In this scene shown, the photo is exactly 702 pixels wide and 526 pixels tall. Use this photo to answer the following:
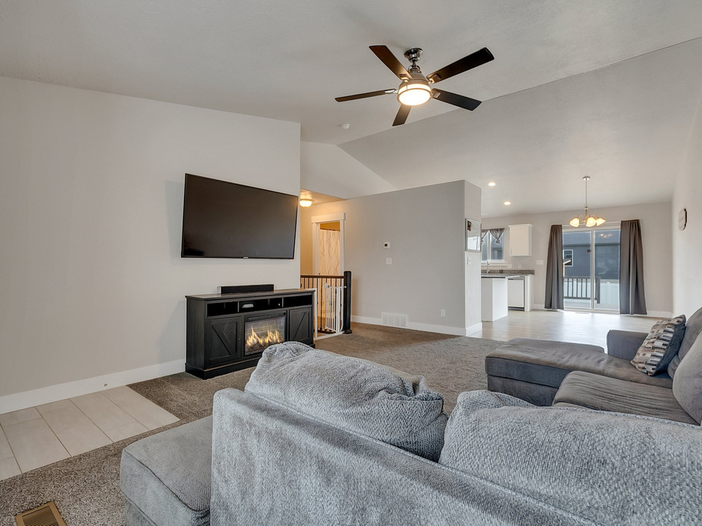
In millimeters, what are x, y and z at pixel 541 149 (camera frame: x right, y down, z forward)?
(3017, -1794, 5489)

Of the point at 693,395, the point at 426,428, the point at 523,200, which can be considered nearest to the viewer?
the point at 426,428

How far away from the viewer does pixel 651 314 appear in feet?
23.7

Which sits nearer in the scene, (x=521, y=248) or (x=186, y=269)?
(x=186, y=269)

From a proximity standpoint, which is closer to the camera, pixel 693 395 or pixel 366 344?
pixel 693 395

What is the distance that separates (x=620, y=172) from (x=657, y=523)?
7291 millimetres

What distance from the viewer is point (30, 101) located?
2.83 metres

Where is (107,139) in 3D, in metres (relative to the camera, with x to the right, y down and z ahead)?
(-2.13, -1.08, 3.17)

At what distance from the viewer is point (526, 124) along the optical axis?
16.2 feet

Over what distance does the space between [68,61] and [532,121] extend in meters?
5.09

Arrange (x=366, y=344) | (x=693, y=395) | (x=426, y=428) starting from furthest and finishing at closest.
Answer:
(x=366, y=344)
(x=693, y=395)
(x=426, y=428)

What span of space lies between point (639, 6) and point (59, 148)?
4567 mm

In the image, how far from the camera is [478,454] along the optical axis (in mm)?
553

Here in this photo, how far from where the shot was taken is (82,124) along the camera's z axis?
3.06 m

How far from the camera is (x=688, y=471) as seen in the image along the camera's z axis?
15.5 inches

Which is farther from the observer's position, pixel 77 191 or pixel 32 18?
pixel 77 191

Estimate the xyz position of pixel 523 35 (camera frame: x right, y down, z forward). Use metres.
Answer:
(1.41, -1.85, 2.84)

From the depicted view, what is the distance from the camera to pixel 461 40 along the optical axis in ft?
9.47

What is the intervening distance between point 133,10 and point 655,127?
5844 mm

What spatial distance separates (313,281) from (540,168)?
4481mm

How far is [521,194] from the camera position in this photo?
744cm

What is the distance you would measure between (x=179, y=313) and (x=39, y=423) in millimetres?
1325

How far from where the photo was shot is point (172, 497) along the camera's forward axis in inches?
39.2
